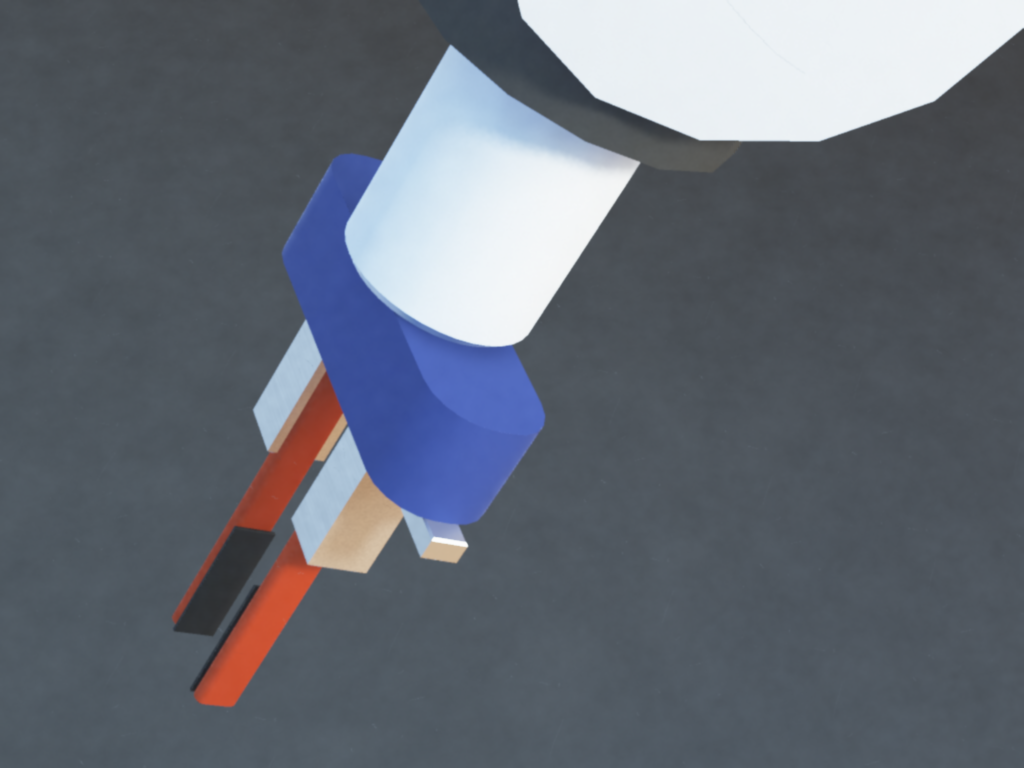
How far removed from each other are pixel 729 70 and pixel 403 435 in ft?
0.342

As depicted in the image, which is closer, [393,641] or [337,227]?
[337,227]

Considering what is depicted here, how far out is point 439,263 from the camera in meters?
0.428

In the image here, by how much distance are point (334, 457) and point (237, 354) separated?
1595 millimetres

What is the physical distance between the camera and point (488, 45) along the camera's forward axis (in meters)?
0.393

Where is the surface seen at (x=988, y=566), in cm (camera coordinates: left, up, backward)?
(-42.8, -16.4, -186.3)

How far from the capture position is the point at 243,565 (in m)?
0.511

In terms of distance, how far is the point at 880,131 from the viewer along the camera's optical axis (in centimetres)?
230.2

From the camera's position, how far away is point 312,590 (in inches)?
72.16

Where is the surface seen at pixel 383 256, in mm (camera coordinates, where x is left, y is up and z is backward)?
(27, 27, -434)

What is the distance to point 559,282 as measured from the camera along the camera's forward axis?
44.4 centimetres

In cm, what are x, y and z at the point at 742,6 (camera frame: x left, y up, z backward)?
(-4.1, 6.7, -36.8)

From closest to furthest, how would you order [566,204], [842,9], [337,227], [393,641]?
1. [842,9]
2. [566,204]
3. [337,227]
4. [393,641]

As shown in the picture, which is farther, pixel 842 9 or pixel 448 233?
pixel 448 233

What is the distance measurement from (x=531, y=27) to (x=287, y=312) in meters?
1.728

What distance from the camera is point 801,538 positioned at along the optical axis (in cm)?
188.3

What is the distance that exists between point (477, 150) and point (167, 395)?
1617mm

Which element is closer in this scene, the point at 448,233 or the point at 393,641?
the point at 448,233

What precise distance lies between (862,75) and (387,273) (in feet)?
0.362

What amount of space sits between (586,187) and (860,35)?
7.1 centimetres

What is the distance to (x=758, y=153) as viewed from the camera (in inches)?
89.45

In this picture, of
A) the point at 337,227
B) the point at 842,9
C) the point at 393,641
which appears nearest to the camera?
the point at 842,9

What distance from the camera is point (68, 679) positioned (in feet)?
5.779
